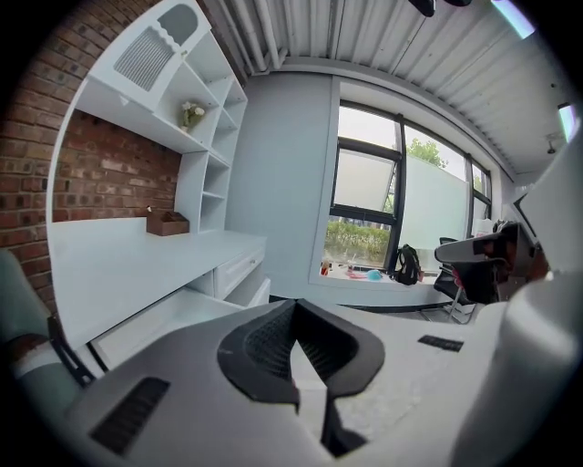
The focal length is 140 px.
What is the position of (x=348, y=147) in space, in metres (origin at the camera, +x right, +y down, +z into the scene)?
(0.666, -1.010, 1.438)

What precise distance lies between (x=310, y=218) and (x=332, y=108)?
1.231 meters

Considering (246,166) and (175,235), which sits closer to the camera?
(175,235)

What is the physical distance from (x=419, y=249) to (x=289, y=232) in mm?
1811

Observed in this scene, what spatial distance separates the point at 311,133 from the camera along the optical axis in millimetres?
1194

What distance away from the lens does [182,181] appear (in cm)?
71.4

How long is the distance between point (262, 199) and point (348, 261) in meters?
1.206

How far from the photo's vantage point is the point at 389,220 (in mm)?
1493

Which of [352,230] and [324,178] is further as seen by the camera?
[352,230]

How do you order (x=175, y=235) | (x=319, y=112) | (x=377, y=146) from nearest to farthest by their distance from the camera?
(x=175, y=235)
(x=319, y=112)
(x=377, y=146)

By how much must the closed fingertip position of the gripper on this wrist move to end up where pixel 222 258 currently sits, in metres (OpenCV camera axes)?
(-0.256, 0.043, 0.344)

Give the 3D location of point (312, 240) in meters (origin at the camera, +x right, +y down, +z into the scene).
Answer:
(0.189, 0.083, 1.284)

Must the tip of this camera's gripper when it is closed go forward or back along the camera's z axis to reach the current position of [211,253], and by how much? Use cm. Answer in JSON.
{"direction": "forward", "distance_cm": 37.2}

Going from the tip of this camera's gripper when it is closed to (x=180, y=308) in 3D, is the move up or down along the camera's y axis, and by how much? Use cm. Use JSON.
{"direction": "down", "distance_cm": 20.5}

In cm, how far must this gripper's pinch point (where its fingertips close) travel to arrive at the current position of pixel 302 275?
126.7

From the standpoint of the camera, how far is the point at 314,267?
1.307 metres

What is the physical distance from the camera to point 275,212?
1.264 m

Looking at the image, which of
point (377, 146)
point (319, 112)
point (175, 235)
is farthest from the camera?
point (377, 146)

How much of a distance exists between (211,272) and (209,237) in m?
0.395

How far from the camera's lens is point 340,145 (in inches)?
56.65

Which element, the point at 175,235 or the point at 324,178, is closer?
the point at 175,235

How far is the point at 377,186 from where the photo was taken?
1521 mm

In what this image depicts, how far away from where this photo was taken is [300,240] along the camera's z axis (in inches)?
50.63

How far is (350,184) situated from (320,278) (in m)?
1.127

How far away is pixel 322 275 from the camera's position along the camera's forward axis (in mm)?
1317

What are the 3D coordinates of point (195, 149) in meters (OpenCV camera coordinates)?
(-0.580, -0.491, 0.649)

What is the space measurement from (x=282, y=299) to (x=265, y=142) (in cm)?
159.3
